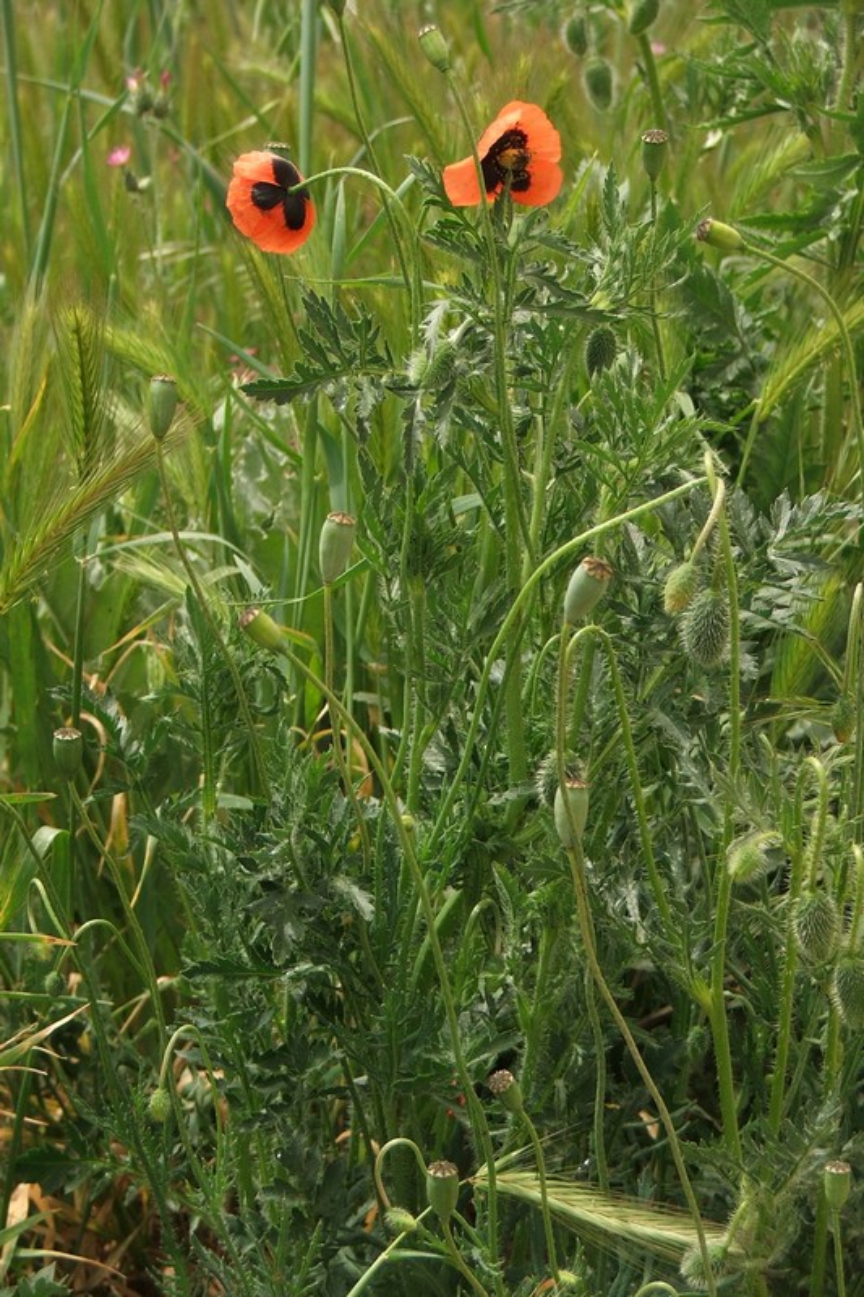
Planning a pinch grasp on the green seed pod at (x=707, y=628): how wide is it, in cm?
1.4 cm.
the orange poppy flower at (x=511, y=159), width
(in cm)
3.9 cm.
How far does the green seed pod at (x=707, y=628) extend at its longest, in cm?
2.2 cm.
